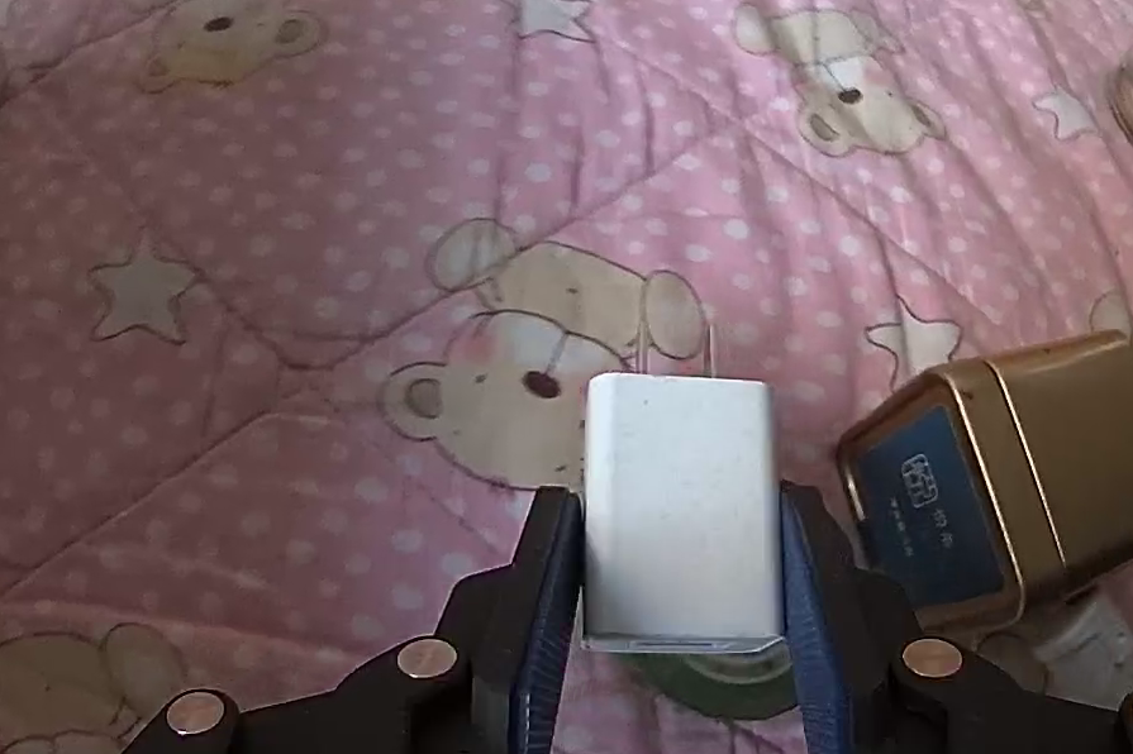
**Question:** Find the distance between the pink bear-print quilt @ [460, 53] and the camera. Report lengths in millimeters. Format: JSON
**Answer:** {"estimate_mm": 185}

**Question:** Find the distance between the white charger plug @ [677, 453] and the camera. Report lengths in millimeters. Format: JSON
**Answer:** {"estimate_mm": 117}

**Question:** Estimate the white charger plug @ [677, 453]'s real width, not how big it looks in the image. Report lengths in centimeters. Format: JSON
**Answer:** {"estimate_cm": 3}

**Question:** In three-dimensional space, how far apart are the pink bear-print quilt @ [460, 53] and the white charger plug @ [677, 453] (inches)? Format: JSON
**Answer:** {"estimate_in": 5}

